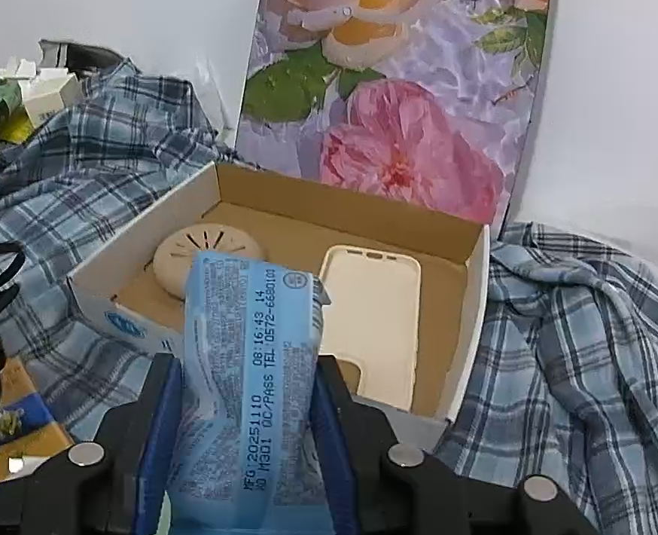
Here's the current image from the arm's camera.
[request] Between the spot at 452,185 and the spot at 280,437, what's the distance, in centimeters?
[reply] 33.3
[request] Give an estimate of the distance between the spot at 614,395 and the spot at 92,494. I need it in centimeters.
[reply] 28.9
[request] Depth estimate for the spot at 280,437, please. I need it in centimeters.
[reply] 10.2
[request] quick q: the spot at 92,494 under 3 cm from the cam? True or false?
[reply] false
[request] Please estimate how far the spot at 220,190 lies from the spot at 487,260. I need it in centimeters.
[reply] 24.0
